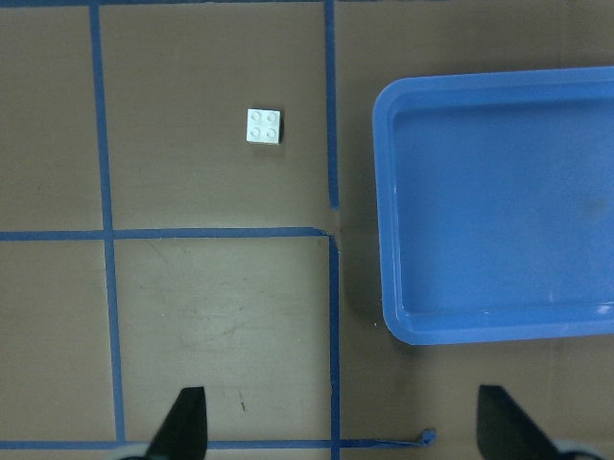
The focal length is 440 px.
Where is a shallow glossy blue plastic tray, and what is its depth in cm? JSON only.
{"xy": [495, 162], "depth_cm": 46.9}
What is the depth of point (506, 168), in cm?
46.9
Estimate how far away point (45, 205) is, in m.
0.475
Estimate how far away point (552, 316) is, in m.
0.473
